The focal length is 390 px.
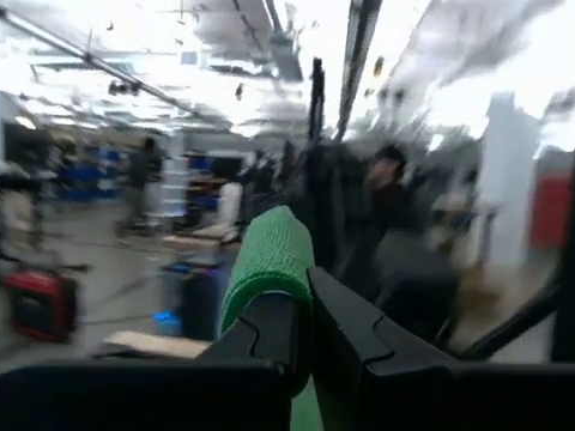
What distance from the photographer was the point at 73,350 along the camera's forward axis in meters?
2.340

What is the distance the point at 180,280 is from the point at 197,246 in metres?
0.428

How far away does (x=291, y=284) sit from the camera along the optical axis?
8.9cm

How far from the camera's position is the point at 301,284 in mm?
90

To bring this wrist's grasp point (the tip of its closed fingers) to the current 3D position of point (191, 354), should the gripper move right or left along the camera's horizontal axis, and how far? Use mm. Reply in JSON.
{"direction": "left", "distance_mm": 192}

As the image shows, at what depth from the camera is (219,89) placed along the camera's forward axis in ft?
15.604

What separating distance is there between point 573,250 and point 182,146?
462.7 centimetres

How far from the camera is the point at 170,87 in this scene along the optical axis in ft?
15.439

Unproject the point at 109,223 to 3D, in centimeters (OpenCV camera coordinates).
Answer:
(-221.6, 9.6, 468.2)

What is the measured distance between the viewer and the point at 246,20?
14.892 ft

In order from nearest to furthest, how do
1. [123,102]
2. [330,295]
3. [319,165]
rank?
[330,295], [319,165], [123,102]

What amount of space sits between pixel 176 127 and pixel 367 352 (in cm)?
500.2

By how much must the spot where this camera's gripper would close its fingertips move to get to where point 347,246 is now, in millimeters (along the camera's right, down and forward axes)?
(63, 14, 323)

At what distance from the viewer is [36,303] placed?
2.406 metres

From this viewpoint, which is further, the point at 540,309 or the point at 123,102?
the point at 123,102

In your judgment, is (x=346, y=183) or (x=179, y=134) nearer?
(x=346, y=183)

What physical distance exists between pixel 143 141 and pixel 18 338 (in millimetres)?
2860

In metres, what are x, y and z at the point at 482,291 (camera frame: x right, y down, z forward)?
(1.696, 0.666, 3.483)

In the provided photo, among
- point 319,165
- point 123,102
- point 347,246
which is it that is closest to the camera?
point 347,246

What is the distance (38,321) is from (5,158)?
2043mm

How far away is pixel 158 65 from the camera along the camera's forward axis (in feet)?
15.328

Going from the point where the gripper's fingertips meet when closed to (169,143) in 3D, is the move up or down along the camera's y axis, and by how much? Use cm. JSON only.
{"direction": "up", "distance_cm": 92.0}

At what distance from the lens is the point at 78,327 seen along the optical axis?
2599 millimetres

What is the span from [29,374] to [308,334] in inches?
2.32

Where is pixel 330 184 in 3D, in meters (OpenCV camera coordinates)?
(0.054, -0.039, 0.504)

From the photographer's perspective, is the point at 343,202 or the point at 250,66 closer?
the point at 343,202

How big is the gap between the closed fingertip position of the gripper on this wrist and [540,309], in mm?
589
